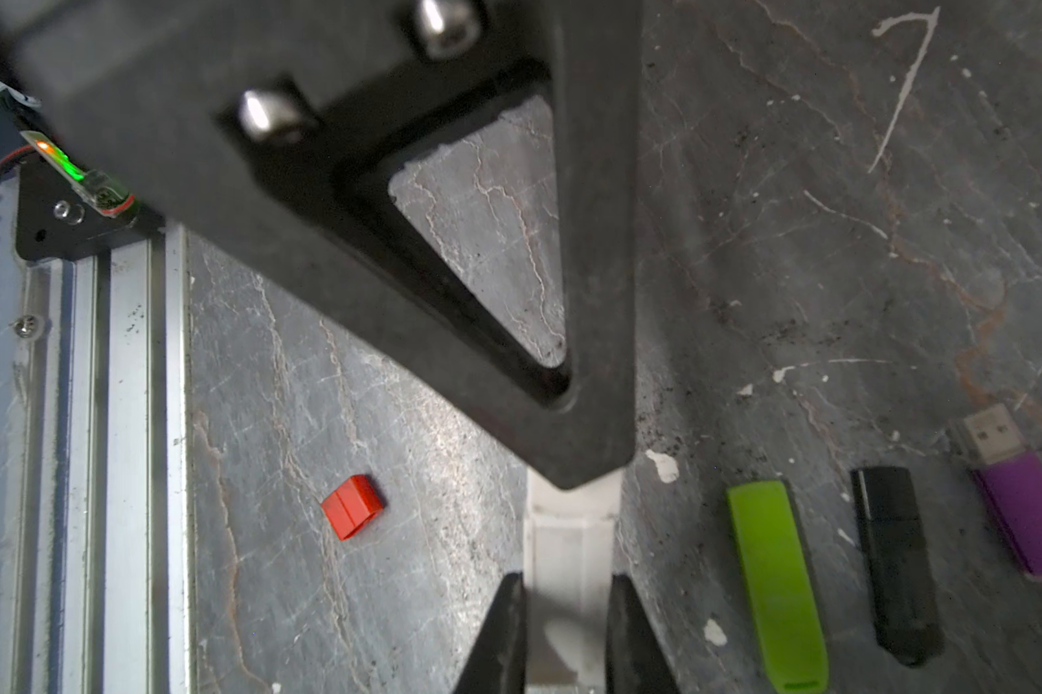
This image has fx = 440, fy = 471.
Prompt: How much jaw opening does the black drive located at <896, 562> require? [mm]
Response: 18

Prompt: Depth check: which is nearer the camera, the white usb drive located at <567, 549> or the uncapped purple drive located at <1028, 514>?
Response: white usb drive

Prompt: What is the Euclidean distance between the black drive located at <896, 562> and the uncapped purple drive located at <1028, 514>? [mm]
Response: 41

